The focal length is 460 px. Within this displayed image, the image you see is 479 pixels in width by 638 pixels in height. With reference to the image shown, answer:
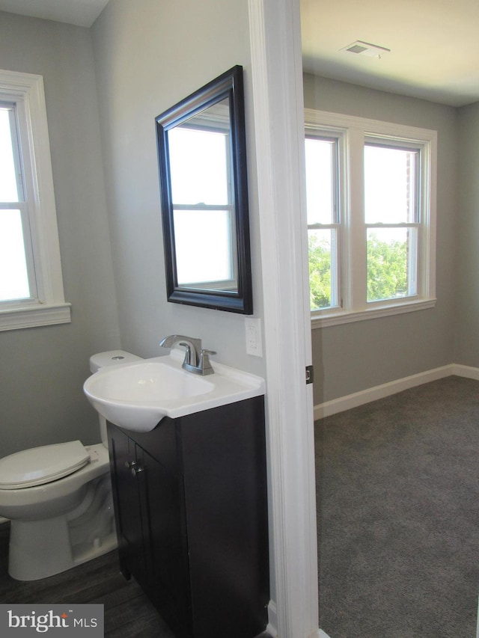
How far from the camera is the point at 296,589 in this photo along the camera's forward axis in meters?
1.52

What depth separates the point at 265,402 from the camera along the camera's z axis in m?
1.51

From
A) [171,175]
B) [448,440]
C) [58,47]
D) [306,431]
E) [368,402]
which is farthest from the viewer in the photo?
[368,402]

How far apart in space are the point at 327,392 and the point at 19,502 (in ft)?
7.71

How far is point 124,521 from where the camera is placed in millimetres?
1895

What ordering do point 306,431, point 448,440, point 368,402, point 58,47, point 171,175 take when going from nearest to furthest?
point 306,431 → point 171,175 → point 58,47 → point 448,440 → point 368,402

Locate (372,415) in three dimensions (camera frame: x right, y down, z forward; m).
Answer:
(1.04, 0.76, 3.59)

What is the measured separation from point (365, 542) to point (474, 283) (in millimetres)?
3115

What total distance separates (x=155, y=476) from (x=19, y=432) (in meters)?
1.28

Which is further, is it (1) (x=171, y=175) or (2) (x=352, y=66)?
(2) (x=352, y=66)

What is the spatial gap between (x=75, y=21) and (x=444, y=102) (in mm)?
3198

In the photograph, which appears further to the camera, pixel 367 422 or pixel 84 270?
pixel 367 422

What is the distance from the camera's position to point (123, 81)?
220 cm

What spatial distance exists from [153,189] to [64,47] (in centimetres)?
107

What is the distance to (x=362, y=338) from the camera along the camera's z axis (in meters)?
3.75

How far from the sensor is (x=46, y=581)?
1962mm

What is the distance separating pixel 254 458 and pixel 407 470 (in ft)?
5.29

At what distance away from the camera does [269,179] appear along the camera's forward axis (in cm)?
135

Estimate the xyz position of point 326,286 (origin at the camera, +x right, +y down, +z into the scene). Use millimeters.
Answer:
(693, -262, 3631)

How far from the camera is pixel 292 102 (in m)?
1.35

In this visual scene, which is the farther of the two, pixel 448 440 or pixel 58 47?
pixel 448 440

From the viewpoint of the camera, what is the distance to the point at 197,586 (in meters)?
1.42

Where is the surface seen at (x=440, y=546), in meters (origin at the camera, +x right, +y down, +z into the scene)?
(0.90, 1.02, 2.04)
